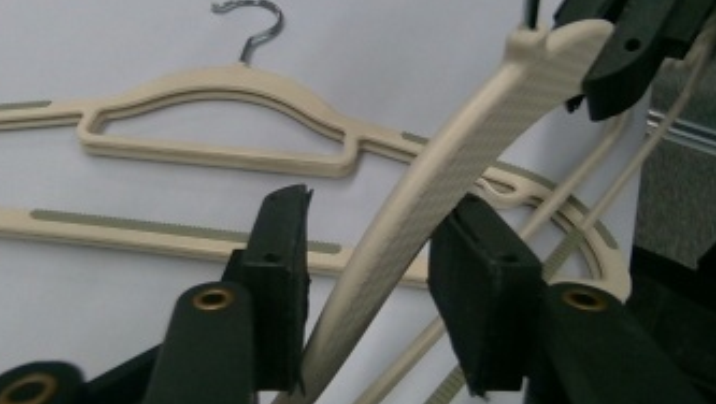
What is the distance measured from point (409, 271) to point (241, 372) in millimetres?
167

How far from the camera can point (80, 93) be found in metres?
0.272

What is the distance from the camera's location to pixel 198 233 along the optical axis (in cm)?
22.5

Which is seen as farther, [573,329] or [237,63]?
[237,63]

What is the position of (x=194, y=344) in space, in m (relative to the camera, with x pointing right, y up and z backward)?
(-0.022, -0.019, -0.061)

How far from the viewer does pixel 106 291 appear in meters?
0.206

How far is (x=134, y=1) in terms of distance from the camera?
1.070 ft

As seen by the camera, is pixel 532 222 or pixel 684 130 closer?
pixel 532 222

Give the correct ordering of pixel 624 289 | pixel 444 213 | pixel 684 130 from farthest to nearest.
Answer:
pixel 684 130, pixel 624 289, pixel 444 213

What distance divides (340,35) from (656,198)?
1033 mm

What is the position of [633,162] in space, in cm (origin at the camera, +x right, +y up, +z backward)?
(15.2, 2.2, -27.0)

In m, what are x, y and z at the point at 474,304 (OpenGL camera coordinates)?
(0.020, -0.017, -0.082)

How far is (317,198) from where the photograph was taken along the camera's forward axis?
0.802 feet

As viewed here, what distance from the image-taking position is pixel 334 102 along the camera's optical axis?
0.933 feet

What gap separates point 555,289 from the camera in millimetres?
76

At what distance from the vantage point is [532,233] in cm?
24.0

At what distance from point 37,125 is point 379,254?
263 mm

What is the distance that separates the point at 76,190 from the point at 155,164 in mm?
42

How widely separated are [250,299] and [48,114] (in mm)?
252

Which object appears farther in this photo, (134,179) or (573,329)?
(134,179)

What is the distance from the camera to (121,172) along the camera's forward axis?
0.243 meters

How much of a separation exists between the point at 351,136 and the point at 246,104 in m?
0.071

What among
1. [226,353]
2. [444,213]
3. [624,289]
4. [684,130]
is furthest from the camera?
[684,130]
